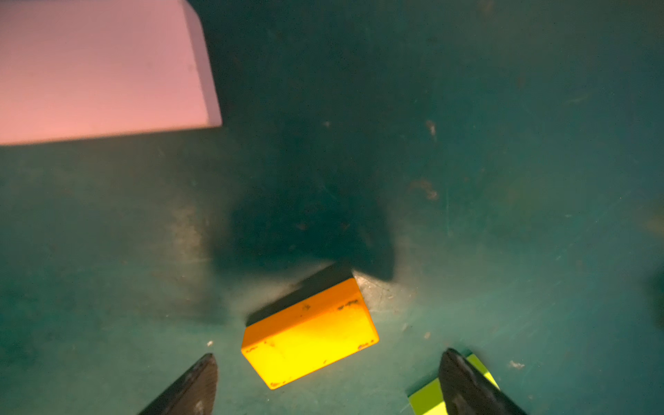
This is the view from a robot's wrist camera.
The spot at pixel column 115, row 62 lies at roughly 2.4 inches from the camera.
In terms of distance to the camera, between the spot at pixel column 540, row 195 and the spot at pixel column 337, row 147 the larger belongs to the spot at pixel column 540, row 195.
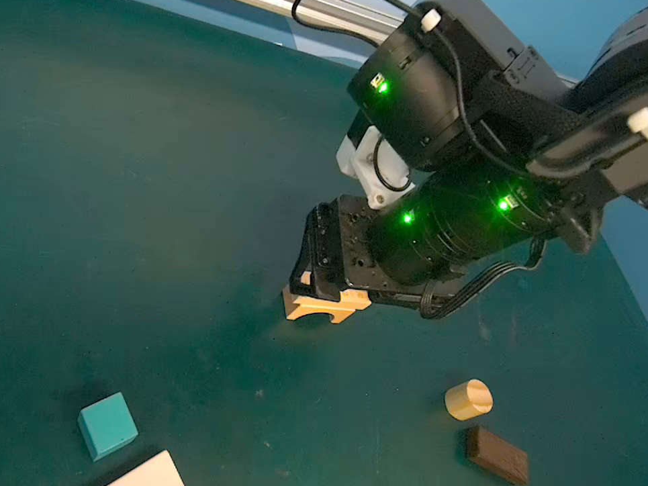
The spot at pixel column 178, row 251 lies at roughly 15.3 inches from the camera.
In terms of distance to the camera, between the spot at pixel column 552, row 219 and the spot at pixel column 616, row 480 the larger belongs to the spot at pixel column 616, row 480.
